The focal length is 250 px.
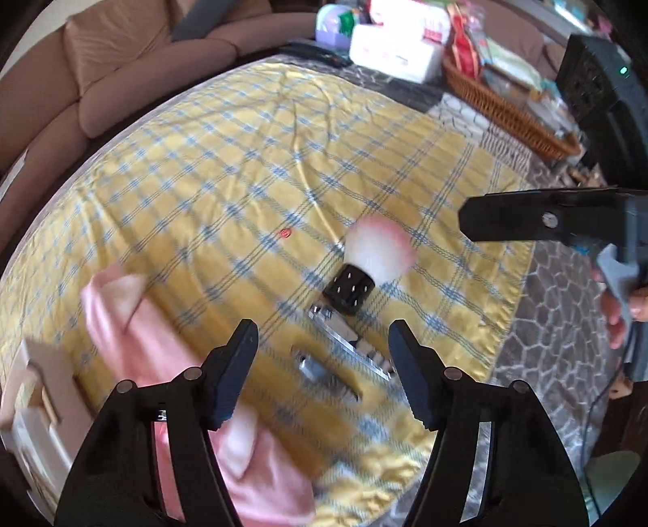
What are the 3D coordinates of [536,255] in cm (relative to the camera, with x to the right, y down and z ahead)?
(23.2, -0.7, 19.7)

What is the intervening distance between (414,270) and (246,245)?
0.428 ft

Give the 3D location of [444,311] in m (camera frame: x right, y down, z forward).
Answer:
(0.090, 0.037, 0.167)

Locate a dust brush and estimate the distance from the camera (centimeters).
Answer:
(370, 260), 15.3 centimeters

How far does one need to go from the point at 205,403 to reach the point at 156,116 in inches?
16.77

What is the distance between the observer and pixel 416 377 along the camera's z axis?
77 mm

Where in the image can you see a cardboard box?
[32,389]

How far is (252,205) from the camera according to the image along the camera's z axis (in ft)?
0.670

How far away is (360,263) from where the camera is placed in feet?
0.506

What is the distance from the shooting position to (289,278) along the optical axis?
0.577 feet

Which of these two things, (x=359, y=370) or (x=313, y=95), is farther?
(x=313, y=95)

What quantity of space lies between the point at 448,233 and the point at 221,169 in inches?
8.80

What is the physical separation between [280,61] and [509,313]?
21.95 inches

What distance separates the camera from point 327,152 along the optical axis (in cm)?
23.9

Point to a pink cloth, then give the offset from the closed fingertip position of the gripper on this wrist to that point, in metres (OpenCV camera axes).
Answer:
(174, 365), offset (-0.088, 0.027, -0.009)

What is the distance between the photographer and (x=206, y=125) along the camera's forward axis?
0.262 meters

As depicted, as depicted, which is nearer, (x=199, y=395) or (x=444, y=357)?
(x=199, y=395)

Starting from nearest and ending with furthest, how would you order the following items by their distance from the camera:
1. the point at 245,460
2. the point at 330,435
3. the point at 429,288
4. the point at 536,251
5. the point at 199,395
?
the point at 199,395, the point at 245,460, the point at 330,435, the point at 429,288, the point at 536,251

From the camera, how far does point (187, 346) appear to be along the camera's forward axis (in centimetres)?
13.0

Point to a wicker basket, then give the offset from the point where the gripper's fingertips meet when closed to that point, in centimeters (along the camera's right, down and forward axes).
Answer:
(501,110), offset (27.4, -26.6, 12.4)

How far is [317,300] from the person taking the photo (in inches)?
6.64
